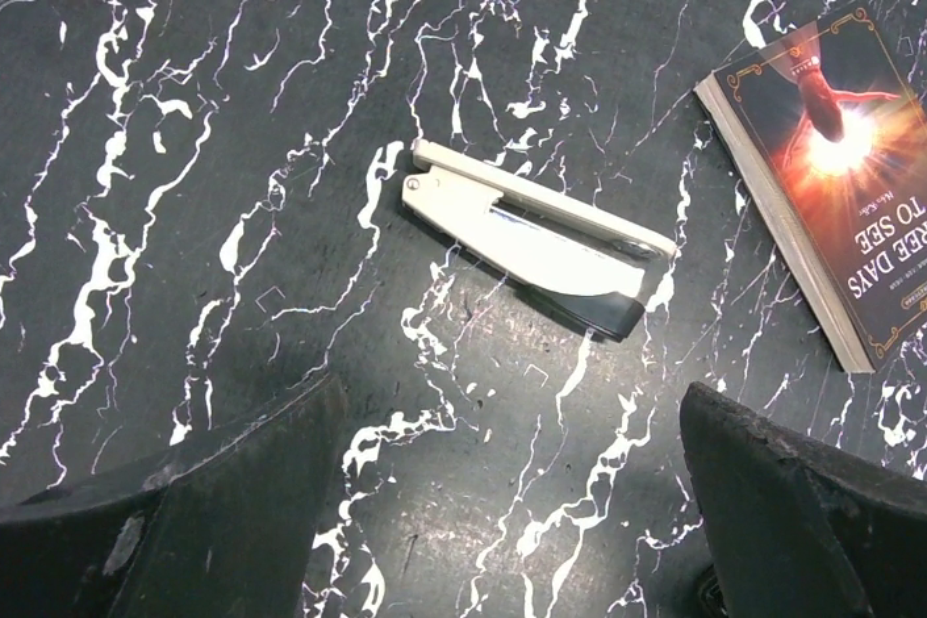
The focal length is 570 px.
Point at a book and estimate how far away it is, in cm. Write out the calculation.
Pixel: (811, 104)
Opposite edges: (778, 40), (925, 320)
Apparent size = √((925 - 778)² + (320 - 40)²) = 316 px
Actual size ≈ 20.7 cm
Distance from the camera = focal length · actual size / apparent size = 570 · 20.7 / 316 = 37.3 cm
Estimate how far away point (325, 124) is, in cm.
30.7
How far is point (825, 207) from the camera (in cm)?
35.4
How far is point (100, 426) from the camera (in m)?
0.28
